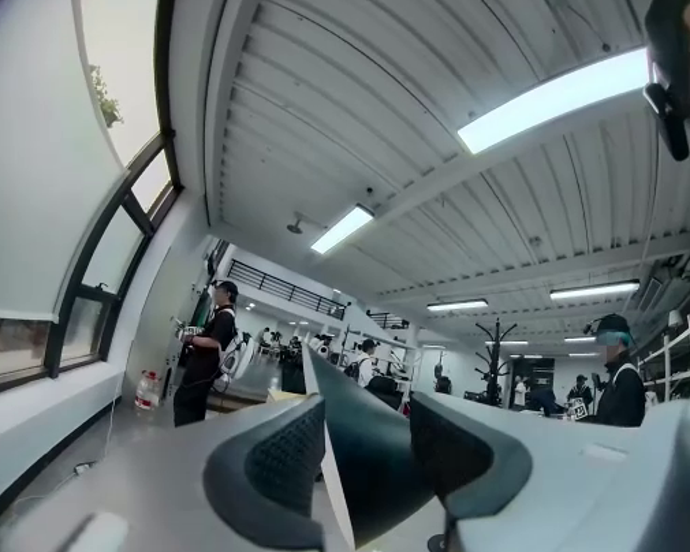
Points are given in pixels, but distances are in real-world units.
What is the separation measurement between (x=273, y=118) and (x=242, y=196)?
1.46 m

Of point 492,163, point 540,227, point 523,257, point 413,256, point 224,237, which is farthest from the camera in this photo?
point 224,237

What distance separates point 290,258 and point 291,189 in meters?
1.91

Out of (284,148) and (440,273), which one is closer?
(284,148)

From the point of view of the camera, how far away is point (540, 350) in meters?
3.47

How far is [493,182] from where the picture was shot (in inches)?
58.32

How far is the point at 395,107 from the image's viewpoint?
1248 mm

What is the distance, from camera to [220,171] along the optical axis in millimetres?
2344

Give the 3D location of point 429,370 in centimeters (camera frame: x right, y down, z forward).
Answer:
(186.2, 211.2, 405.4)

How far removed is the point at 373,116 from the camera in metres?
1.37

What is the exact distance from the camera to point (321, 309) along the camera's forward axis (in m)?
5.06

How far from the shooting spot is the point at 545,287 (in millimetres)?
2442

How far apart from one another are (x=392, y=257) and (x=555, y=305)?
3.41m

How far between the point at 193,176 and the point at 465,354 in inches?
223.34

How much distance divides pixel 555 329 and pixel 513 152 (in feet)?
16.12

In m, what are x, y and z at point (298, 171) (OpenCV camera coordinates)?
(-0.510, -1.125, 2.118)

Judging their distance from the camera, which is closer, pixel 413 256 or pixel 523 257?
pixel 523 257

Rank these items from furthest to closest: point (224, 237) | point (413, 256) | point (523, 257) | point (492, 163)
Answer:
point (224, 237) > point (413, 256) > point (523, 257) > point (492, 163)

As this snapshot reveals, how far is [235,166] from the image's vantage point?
87.88 inches

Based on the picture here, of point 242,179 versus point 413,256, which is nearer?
point 242,179

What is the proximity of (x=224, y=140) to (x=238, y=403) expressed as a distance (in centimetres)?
349.9

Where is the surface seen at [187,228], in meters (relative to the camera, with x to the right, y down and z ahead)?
(-2.113, -0.657, 2.459)

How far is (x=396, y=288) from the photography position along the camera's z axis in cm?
434.8
